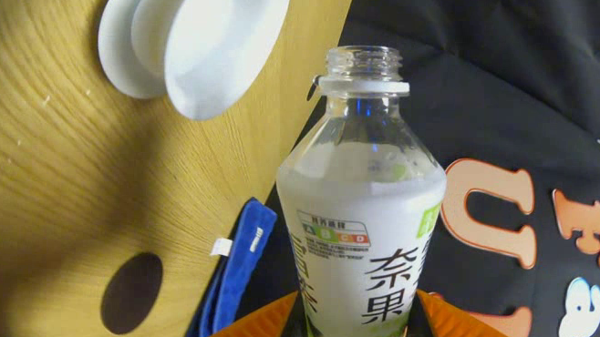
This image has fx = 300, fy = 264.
Estimate how far pixel x=525, y=45 lies from pixel x=344, y=255 in the physical scene. [cm] Just the number. 103.4
How far are pixel x=369, y=293 and pixel x=227, y=199 from each other? [cm] Just the number. 34.4
farther from camera: pixel x=525, y=45 or pixel x=369, y=293? pixel x=525, y=45
closest to cam between pixel x=344, y=255 and pixel x=205, y=226? pixel x=344, y=255
Of pixel x=253, y=186 and pixel x=227, y=199, which one is farther from the camera? pixel x=253, y=186
